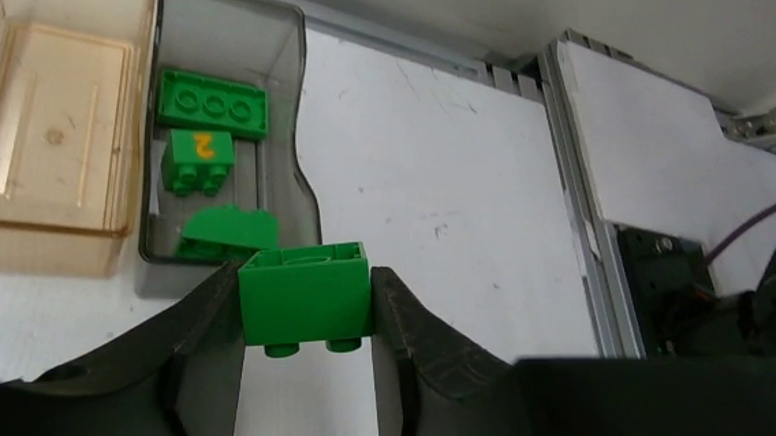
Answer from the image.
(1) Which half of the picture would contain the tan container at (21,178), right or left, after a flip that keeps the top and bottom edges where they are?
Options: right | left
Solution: right
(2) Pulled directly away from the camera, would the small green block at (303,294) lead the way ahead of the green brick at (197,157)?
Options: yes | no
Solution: no
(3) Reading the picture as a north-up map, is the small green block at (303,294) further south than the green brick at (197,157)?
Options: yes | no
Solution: yes
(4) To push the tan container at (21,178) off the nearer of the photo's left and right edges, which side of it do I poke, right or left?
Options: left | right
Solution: right
